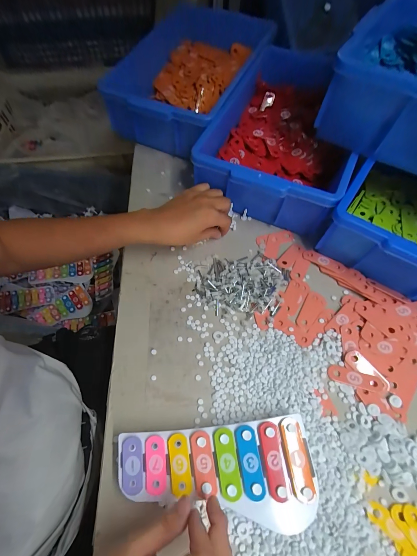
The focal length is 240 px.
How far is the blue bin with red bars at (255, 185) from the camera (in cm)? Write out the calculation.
Opposite edges: (332, 58), (238, 212)
Real size ≈ 33.9 cm
Apparent size = sqrt((332 - 238)^2 + (212 - 58)^2) = 180 px
Depth = focal length * real size / apparent size = 240 * 33.9 / 180 = 45.2 cm
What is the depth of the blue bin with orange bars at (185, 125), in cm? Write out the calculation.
Opposite edges: (226, 10), (132, 141)
Real size ≈ 33.7 cm
Apparent size = sqrt((226 - 132)^2 + (141 - 10)^2) = 161 px
Depth = focal length * real size / apparent size = 240 * 33.7 / 161 = 50.2 cm
